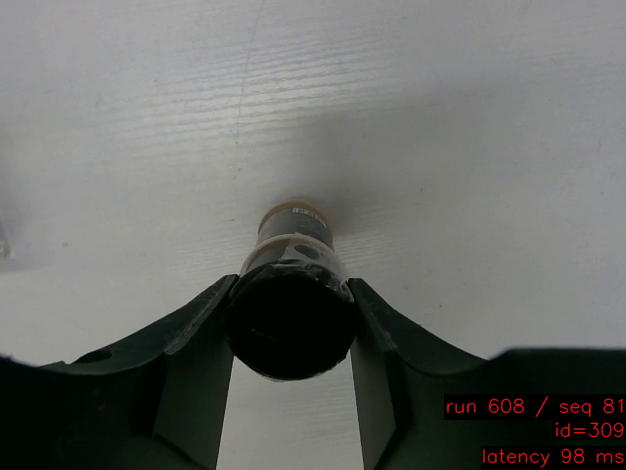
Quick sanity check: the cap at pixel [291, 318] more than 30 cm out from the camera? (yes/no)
No

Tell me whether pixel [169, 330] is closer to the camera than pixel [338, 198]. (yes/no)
Yes

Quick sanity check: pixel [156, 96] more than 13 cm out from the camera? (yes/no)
Yes

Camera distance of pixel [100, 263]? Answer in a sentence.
Seen from the camera, pixel [100, 263] lies at a depth of 22.8 cm.

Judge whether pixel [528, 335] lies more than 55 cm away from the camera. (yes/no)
No

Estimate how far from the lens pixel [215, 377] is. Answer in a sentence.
The camera sees pixel [215, 377] at a depth of 11.3 cm.

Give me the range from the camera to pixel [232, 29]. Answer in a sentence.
The camera sees pixel [232, 29] at a depth of 19.0 cm.

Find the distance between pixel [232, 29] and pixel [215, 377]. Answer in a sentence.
The distance from pixel [232, 29] to pixel [215, 377] is 16.6 cm.

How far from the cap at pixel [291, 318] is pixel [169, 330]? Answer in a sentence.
The distance of pixel [169, 330] from the cap at pixel [291, 318] is about 3.8 cm.

